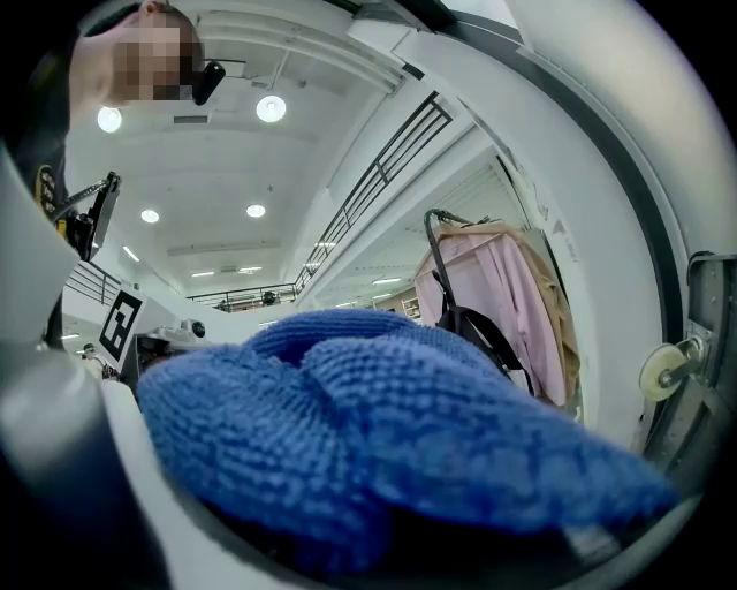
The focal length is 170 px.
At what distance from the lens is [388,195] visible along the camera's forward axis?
214.6 centimetres

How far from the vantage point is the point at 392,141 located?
217.0 cm

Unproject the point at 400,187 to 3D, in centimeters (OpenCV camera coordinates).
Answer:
(39.4, -132.8, 196.9)

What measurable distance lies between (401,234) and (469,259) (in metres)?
2.525

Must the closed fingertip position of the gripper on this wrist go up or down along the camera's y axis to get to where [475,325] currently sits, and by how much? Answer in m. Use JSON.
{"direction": "down", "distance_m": 0.035}

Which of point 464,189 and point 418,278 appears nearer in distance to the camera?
point 418,278

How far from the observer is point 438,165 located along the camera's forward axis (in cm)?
159.6

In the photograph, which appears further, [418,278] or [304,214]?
[304,214]

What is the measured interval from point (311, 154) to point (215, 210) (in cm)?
285.3

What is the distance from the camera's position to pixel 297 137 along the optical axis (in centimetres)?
269.7

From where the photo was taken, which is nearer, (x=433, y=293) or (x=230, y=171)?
(x=433, y=293)

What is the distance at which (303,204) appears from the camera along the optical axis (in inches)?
181.68

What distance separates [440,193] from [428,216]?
1.634m

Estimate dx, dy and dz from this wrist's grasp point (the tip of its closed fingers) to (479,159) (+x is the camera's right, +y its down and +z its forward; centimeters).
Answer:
(111.8, -139.4, 121.1)

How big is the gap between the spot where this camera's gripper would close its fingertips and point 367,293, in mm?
4841

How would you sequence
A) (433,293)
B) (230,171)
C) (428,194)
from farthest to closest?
1. (230,171)
2. (428,194)
3. (433,293)

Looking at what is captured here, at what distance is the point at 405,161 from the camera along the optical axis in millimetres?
2128

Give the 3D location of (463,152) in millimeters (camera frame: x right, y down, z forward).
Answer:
(957, -1421, 1349)

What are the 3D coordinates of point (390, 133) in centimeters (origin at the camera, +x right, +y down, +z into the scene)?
(35.8, -257.1, 220.4)

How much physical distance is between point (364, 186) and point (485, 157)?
207.5cm

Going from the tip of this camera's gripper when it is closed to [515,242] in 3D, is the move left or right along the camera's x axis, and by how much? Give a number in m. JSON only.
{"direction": "right", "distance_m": 0.434}

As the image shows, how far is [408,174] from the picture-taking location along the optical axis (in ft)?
6.032

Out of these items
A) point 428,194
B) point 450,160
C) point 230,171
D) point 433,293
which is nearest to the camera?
point 433,293

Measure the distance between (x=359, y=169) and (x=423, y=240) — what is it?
1.863 m

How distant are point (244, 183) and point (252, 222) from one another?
1.478m

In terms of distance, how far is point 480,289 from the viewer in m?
0.546

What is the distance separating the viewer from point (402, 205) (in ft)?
6.885
